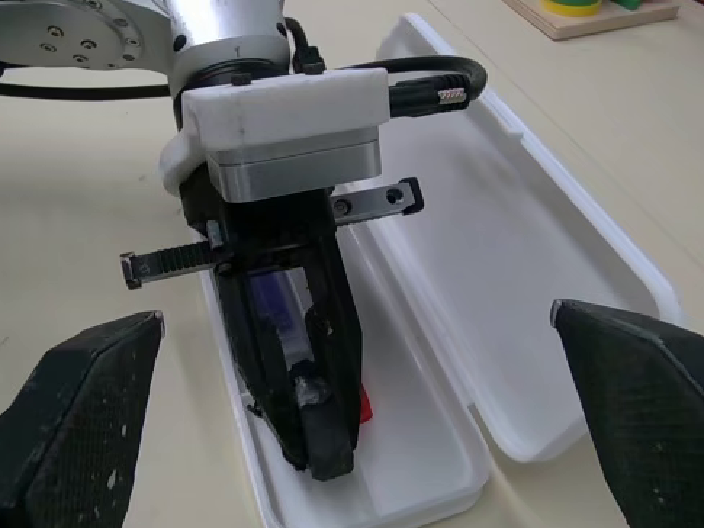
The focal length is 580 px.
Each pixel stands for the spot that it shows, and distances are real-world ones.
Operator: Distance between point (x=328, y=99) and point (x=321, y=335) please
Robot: Close to 8.7 cm.
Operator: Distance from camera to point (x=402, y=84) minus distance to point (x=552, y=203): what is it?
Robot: Estimated -2.8 cm.
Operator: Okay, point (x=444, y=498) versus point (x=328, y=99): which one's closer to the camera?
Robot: Point (x=328, y=99), it seems.
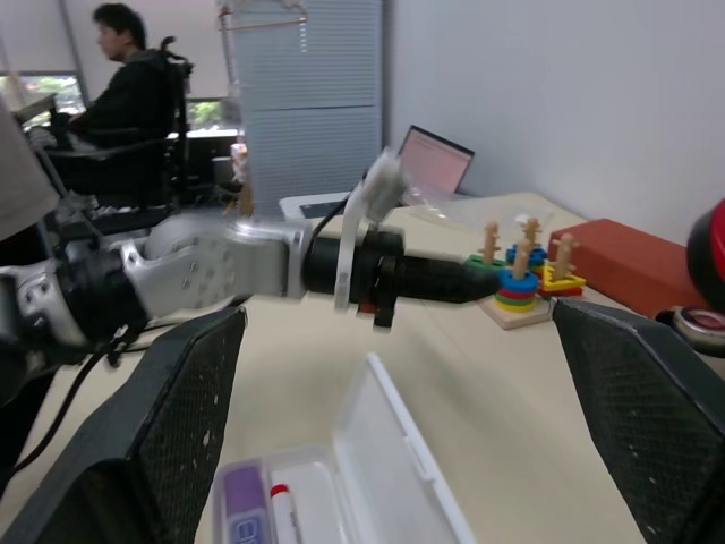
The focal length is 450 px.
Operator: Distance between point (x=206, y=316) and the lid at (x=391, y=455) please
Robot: Close to 19.6 cm.
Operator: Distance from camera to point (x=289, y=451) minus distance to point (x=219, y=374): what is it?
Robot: Estimated 26.1 cm.
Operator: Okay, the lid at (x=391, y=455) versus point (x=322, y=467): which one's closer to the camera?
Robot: The lid at (x=391, y=455), it seems.
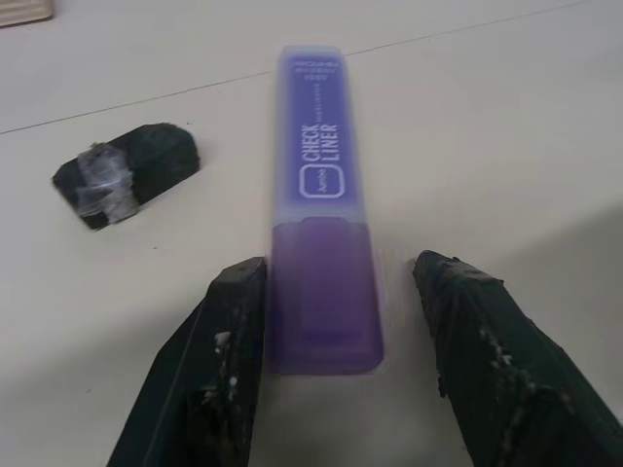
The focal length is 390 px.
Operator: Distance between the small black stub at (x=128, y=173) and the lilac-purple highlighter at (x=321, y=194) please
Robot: Close to 5.5 cm.
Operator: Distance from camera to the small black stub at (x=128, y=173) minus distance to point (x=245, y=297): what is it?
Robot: Estimated 2.6 cm.
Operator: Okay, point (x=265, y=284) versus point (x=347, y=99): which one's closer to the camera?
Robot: Point (x=265, y=284), it seems.
